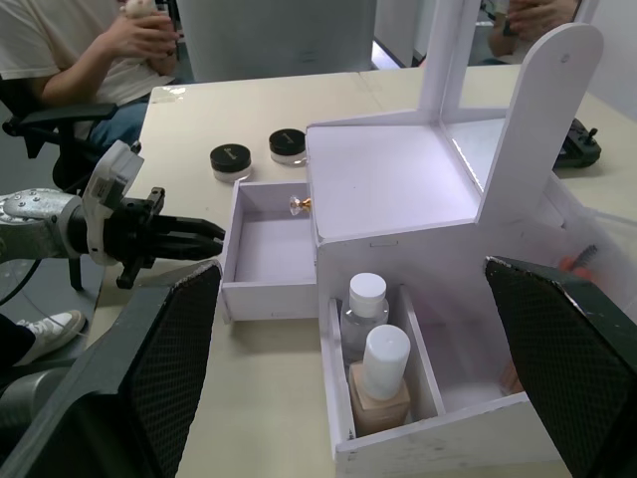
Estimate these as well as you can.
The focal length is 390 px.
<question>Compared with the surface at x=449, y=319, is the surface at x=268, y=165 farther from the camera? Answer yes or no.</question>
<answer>yes</answer>
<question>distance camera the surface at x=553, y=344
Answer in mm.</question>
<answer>~75 millimeters</answer>
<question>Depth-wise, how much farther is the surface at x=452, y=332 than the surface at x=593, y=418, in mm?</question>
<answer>~271 millimeters</answer>
